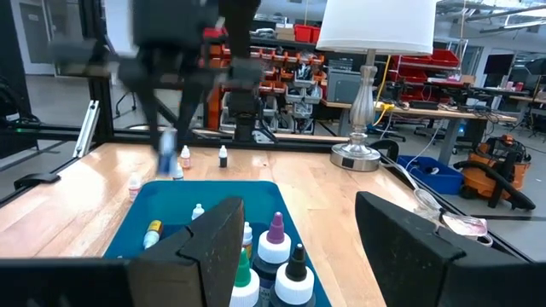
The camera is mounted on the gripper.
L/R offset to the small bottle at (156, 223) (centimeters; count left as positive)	16.7
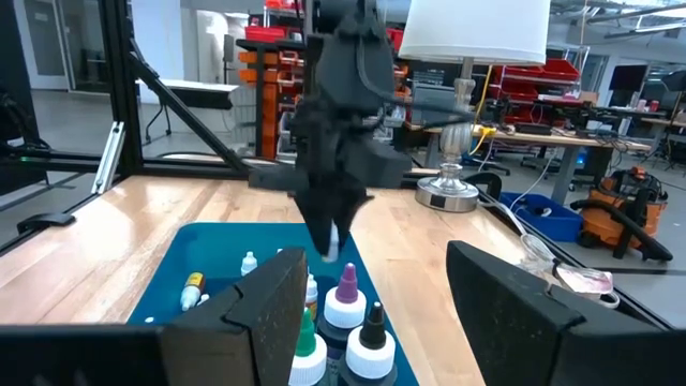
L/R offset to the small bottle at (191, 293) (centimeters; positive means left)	16.4
